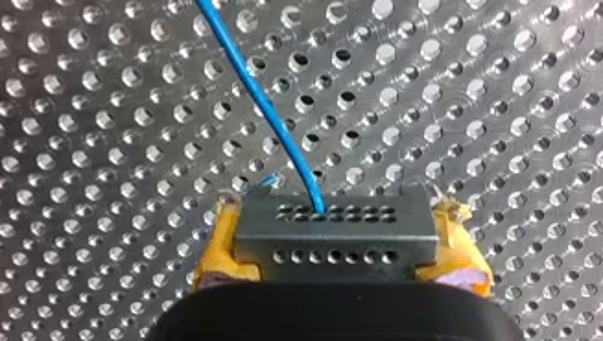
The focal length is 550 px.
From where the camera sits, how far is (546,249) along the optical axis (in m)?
0.286

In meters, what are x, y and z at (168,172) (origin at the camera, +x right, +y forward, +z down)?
(-0.069, 0.293, 0.001)

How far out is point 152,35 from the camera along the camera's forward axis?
26.1cm

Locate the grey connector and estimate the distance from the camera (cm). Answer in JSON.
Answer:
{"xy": [336, 236], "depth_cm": 11.8}

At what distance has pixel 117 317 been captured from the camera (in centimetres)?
34.6

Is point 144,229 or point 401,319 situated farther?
point 144,229

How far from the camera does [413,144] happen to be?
268 mm

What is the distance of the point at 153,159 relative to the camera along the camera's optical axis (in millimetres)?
291

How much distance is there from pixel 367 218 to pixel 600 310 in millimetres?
242

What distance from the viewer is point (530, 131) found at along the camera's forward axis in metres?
0.258

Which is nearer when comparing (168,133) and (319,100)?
(319,100)

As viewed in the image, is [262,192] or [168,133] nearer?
[262,192]

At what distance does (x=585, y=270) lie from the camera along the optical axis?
0.289 m

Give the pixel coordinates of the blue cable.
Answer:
(249,82)

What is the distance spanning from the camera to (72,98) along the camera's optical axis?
0.920 ft

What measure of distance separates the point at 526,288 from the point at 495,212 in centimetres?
5.3

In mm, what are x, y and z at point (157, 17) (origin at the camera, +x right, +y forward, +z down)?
(-64, 256, -69)

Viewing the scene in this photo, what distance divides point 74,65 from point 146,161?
0.185 feet
